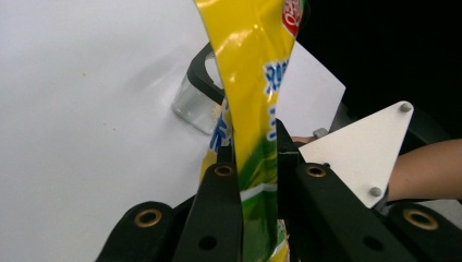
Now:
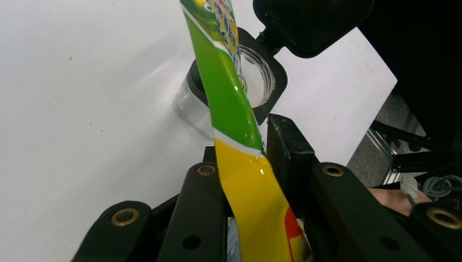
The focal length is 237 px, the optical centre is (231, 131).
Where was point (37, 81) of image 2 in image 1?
[58, 92]
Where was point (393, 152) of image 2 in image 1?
hidden
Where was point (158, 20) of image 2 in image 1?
[152, 46]
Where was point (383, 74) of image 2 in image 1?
[333, 83]
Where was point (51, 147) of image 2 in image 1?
[72, 144]
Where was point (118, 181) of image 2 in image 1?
[131, 170]
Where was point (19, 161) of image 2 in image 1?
[45, 155]
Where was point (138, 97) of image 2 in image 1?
[142, 103]
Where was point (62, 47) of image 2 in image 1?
[77, 67]
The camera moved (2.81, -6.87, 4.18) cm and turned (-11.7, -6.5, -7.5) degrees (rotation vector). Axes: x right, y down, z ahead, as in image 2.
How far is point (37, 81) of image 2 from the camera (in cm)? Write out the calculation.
In image 1: (58, 92)
Lens distortion: small
With the camera's turn undone = (58, 92) rotated by (11.7, 6.5, 7.5) degrees = (96, 24)
Parallax in x = 96 - 37 = 59 px
Pixels from centre = 96 - 231 = -135 px
Depth = (focal length × move right - pixels from centre × move ahead) / parallax = (237 × 2.81 - (-135) × 4.18) / 59 = (665.97 - (-564.3)) / 59 = 1230.27 / 59 = 20.9 cm
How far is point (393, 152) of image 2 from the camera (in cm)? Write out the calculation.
In image 1: hidden, so can't triangulate
Estimated depth ≈ 140.7 cm
